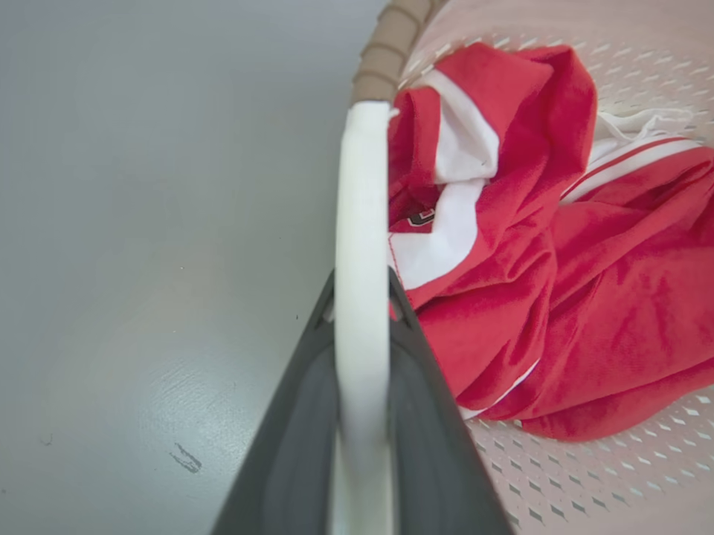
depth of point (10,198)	189 mm
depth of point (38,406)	206 mm
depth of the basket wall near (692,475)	184 mm
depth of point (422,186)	140 mm
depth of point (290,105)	215 mm
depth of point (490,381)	170 mm
